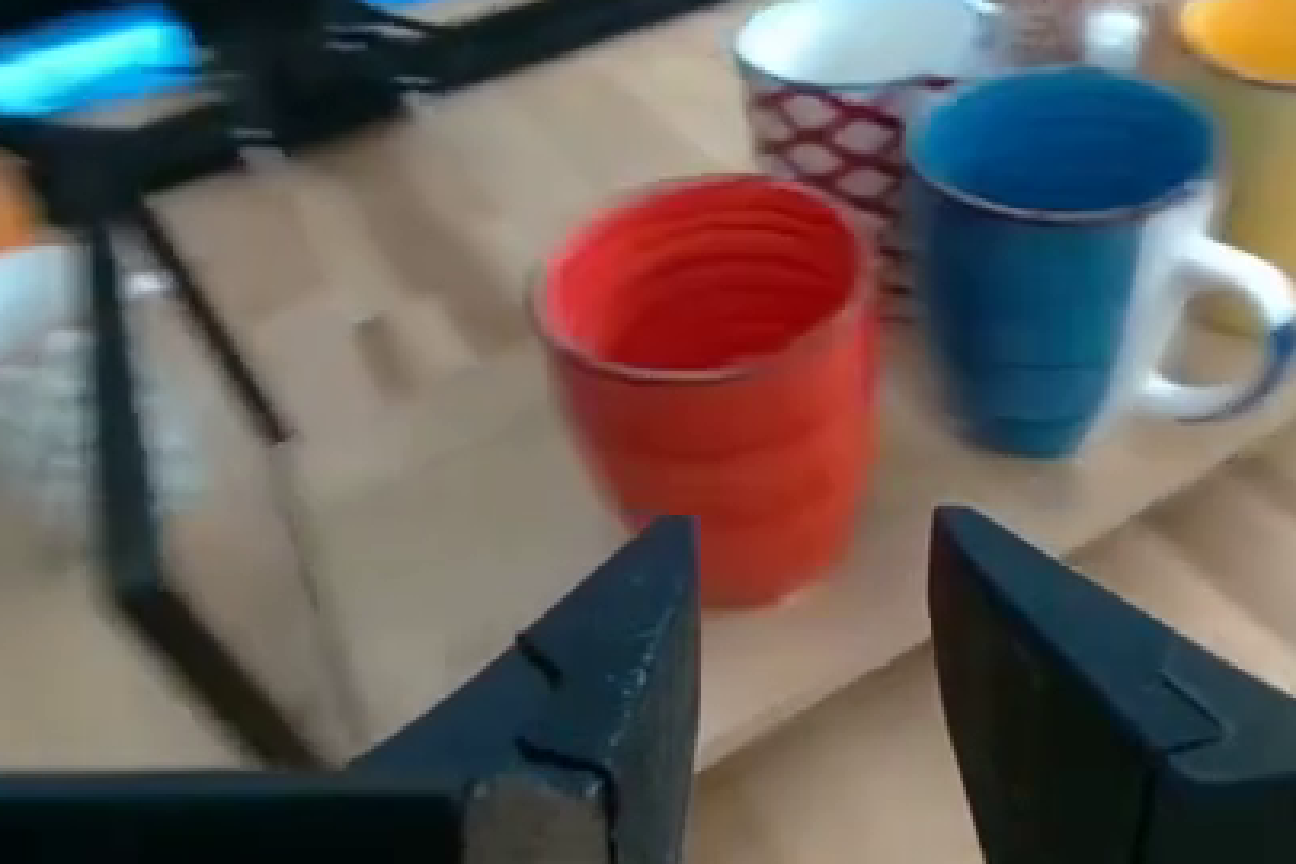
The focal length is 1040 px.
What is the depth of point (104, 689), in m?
0.373
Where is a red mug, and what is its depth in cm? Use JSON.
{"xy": [718, 376], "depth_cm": 23.3}
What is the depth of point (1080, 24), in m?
0.369
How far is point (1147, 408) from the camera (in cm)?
31.8
